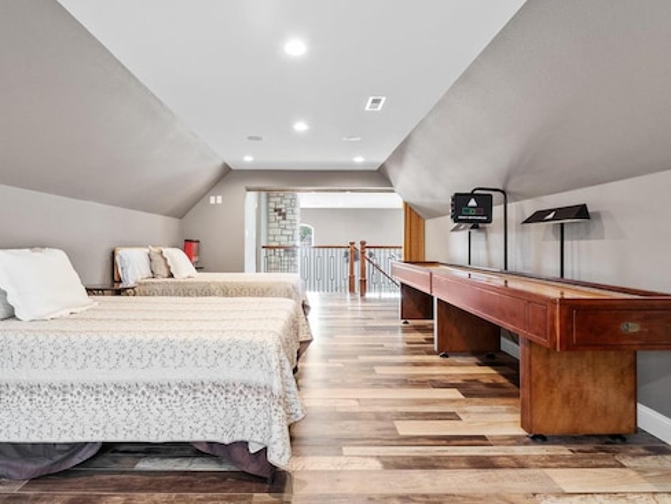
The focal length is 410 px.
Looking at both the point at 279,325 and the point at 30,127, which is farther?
the point at 30,127

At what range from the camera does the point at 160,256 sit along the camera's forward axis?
4.83 m

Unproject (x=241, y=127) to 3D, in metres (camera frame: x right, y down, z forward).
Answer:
(-0.99, -1.30, 4.26)

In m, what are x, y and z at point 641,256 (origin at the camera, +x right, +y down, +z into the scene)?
(1.73, 0.02, 2.42)

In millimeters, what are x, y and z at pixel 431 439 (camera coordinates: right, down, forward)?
(498, 983, 2205)

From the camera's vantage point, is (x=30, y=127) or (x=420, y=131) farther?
(x=420, y=131)

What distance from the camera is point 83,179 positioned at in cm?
355

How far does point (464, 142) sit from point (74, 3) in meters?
3.12

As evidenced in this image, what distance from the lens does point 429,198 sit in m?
5.95

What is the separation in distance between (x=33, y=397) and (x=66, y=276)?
1.03m

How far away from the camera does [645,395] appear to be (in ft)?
7.99

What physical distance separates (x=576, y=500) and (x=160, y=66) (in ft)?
11.0

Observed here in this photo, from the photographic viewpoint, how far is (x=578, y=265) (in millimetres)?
2963

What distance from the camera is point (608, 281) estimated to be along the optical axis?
2670mm

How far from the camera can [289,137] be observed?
183 inches

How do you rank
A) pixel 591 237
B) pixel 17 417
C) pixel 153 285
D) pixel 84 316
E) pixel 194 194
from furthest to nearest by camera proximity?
pixel 194 194, pixel 153 285, pixel 591 237, pixel 84 316, pixel 17 417

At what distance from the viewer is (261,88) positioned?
321 centimetres

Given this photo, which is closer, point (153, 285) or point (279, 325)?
point (279, 325)

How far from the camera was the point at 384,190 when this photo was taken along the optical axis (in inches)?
274

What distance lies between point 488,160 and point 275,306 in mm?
2339

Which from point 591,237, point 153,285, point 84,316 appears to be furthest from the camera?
point 153,285

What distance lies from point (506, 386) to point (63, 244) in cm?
381

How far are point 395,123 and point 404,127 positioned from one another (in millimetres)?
193
